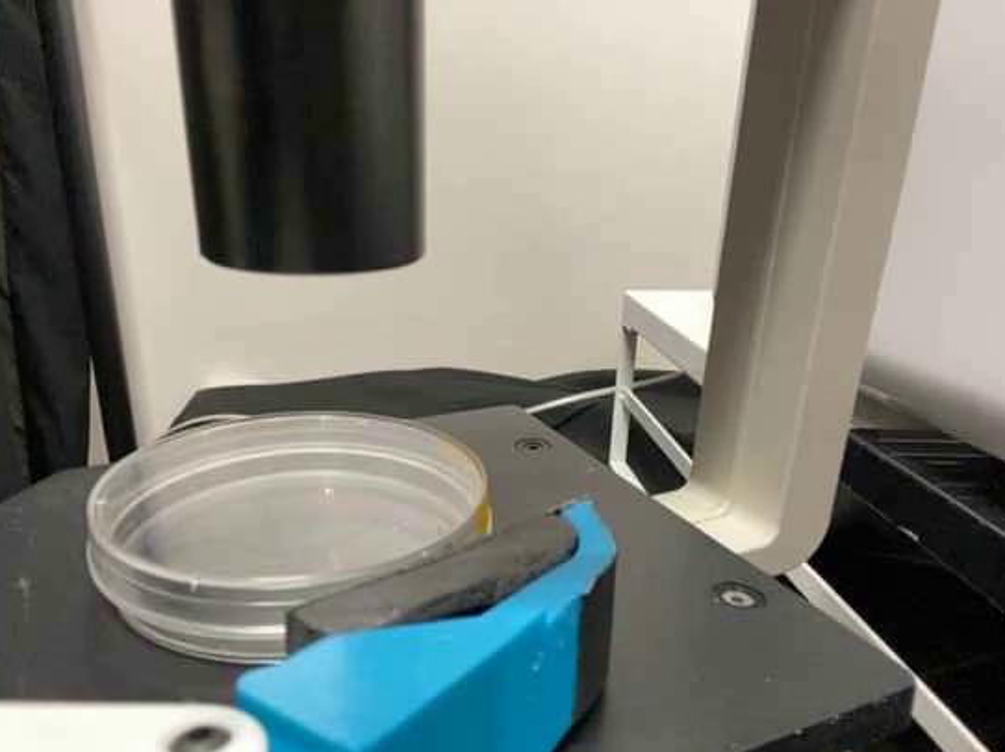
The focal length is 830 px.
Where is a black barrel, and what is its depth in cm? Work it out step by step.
Position in the image: (299, 87)
Opposite edges: (188, 136), (419, 136)
Apparent span = 419 - 188 = 231 px
True span ≈ 4.1 cm
Distance from the camera = focal length * true span / apparent span = 830 * 4.1 / 231 = 14.7 cm
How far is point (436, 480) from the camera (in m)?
0.209
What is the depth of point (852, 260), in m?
0.212
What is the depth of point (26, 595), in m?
0.185
